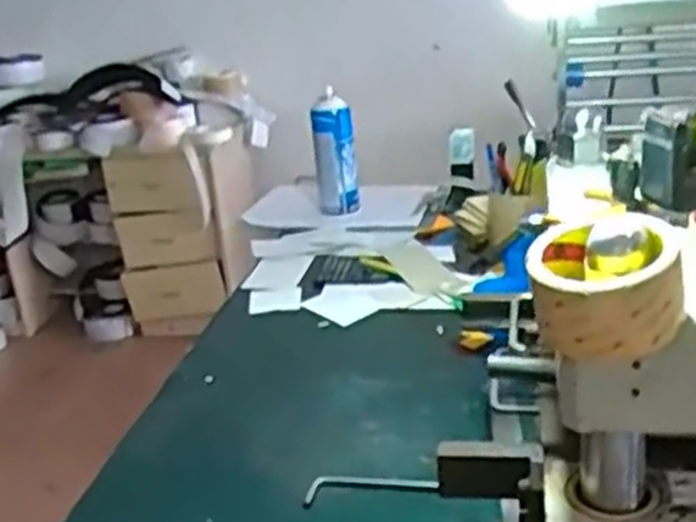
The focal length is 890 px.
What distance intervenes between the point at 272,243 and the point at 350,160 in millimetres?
177

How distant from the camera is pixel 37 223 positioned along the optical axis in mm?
2771

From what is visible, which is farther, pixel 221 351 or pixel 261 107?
pixel 261 107

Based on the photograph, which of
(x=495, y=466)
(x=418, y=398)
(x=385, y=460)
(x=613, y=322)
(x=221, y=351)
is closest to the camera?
(x=613, y=322)

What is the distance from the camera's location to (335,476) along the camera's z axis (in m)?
0.785

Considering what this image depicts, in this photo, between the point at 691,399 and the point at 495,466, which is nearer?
the point at 691,399

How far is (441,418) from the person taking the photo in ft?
2.820

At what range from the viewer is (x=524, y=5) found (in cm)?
64.3

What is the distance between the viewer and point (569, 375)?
21.86 inches

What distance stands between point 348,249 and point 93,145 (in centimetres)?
160.5

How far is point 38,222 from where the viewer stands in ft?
9.093

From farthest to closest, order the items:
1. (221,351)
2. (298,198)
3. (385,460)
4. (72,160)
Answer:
1. (72,160)
2. (298,198)
3. (221,351)
4. (385,460)

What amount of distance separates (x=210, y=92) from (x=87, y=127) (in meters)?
0.466

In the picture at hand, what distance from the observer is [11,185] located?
2.600 meters

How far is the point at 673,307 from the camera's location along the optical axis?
1.697 feet

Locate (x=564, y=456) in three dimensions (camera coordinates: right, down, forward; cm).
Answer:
(16.4, 14.8, 66.5)

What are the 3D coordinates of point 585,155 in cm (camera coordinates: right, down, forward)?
(23.5, -10.4, 86.8)

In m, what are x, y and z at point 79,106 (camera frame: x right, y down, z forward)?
(-0.805, -0.463, 2.699)

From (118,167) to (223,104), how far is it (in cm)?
39.7

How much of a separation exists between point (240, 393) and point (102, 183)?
1986 mm

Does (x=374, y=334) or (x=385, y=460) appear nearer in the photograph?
(x=385, y=460)

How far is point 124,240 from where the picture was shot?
110.68 inches

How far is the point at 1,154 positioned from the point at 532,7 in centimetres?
220.3
